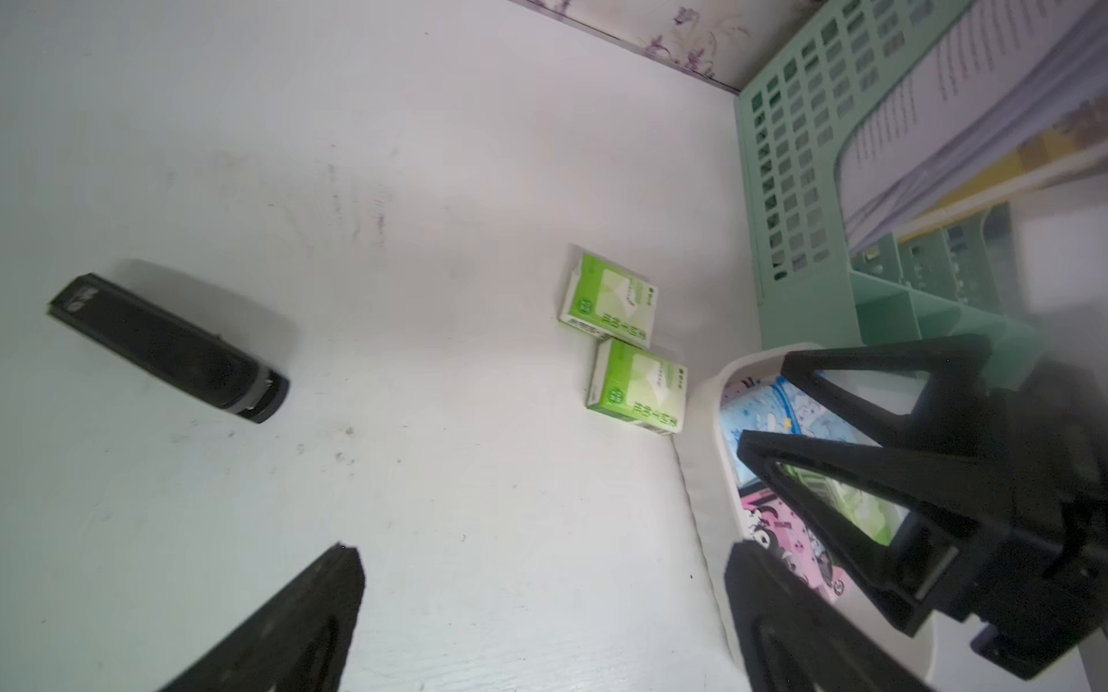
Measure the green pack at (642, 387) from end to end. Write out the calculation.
Real span ≈ 7.8 cm
Edge pixels: (593, 371), (685, 402)
Apparent span = √((685 − 593)² + (402 − 371)²) = 97 px
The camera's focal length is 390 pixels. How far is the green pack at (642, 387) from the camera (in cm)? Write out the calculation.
Distance = focal length × real span ÷ apparent span = 390 × 7.8 ÷ 97 = 31.4 cm
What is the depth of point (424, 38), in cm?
34.4
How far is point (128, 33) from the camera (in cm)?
26.2
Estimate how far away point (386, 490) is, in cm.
24.9
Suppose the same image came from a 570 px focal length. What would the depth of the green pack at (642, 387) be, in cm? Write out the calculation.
Distance = focal length × real span ÷ apparent span = 570 × 7.8 ÷ 97 = 45.8 cm
